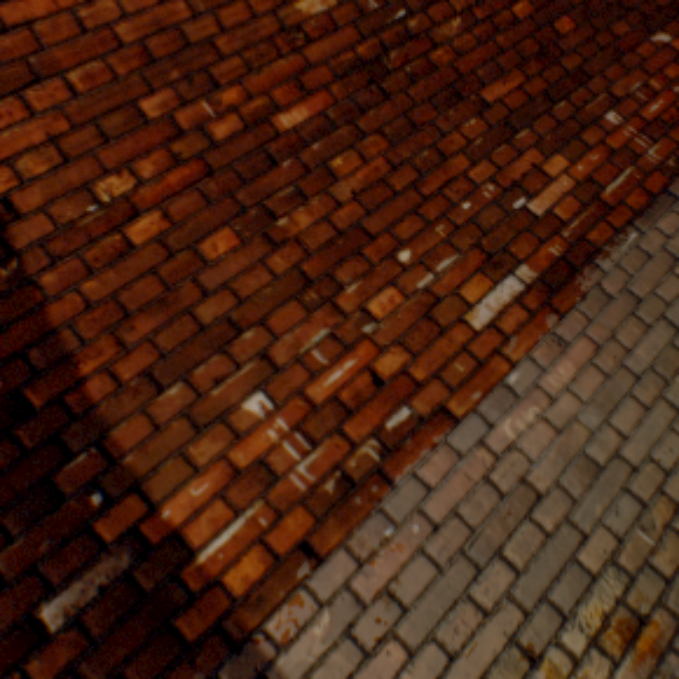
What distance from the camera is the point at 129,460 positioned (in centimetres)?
248

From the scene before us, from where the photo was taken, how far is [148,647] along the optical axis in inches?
88.7

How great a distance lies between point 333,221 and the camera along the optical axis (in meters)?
2.93

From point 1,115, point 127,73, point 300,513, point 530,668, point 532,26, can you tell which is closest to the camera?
point 530,668

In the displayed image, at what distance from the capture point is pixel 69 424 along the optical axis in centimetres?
250

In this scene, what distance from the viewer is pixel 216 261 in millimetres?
2787

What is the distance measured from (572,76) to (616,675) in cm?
264

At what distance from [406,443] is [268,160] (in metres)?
1.23

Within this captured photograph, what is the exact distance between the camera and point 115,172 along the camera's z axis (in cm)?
276

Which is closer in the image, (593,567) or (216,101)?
(593,567)

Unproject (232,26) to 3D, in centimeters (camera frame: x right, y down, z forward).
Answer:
(-42, -126, 298)

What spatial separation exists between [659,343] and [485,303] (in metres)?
0.70

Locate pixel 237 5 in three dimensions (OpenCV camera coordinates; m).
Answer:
(-0.40, -1.35, 2.99)

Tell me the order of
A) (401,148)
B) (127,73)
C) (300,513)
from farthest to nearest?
(401,148), (127,73), (300,513)

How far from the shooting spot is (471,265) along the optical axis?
9.59 ft

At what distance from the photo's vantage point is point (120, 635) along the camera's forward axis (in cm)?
226

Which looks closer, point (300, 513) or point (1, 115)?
point (300, 513)

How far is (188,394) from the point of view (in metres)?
2.59

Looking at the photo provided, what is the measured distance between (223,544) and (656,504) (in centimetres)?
140

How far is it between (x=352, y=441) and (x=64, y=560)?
2.84ft

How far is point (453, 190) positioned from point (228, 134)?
93 cm

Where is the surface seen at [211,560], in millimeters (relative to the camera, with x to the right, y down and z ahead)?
(-345, 622, 2364)

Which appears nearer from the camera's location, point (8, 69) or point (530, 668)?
point (530, 668)
